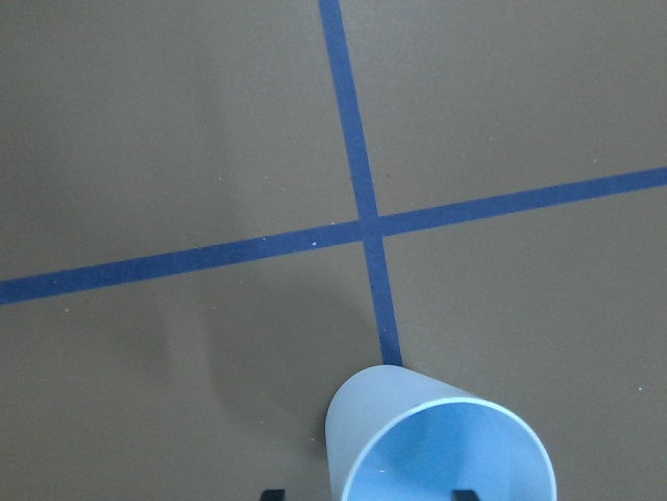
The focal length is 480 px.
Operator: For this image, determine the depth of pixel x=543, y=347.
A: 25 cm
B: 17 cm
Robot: A
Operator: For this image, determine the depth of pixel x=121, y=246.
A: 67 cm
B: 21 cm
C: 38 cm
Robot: B
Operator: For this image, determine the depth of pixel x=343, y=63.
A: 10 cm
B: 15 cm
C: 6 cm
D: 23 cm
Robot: D
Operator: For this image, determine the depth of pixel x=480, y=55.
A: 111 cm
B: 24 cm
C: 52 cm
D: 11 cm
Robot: B
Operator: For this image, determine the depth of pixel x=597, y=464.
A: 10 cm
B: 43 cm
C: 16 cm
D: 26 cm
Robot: D
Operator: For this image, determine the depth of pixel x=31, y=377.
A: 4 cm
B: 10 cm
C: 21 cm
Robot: C
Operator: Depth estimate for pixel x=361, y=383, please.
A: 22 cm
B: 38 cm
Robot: A
